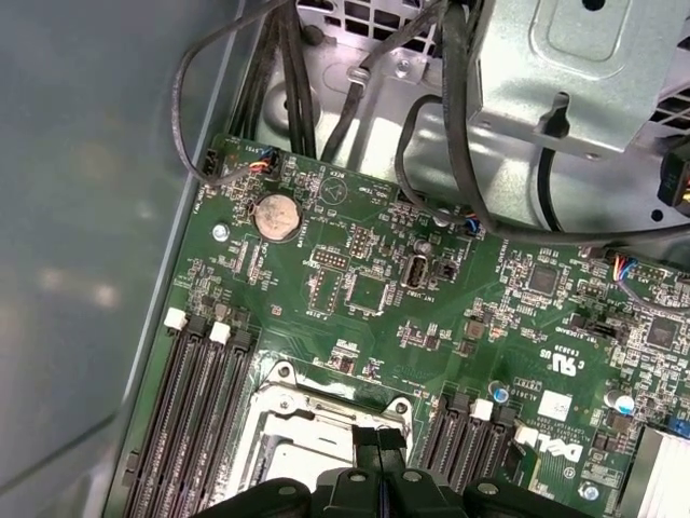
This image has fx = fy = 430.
the metal bracket at (x=582, y=76) depth (from camera): 0.109 m
camera-nearest of pixel (x=73, y=385) and pixel (x=428, y=204): pixel (x=73, y=385)
distance camera to pixel (x=538, y=370): 0.192 m
farther target (pixel (x=522, y=247), pixel (x=455, y=38)): pixel (x=522, y=247)
true distance the metal bracket at (x=582, y=76) to pixel (x=455, y=38): 0.035 m
